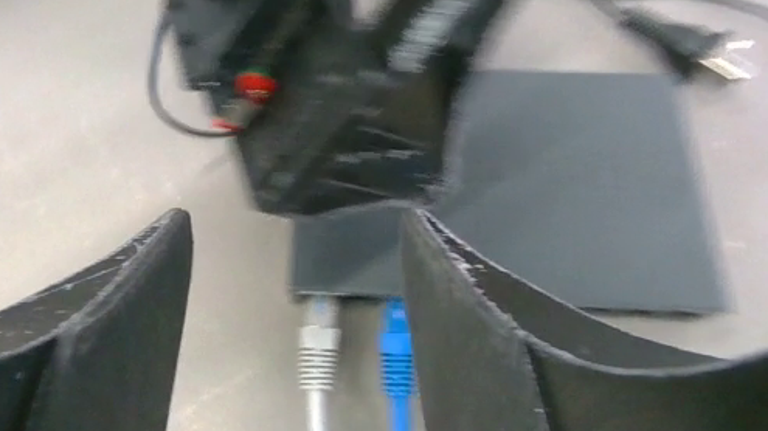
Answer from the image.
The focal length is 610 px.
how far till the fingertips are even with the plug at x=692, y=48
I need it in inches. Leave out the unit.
4.8
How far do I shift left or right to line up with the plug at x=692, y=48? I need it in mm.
right 173
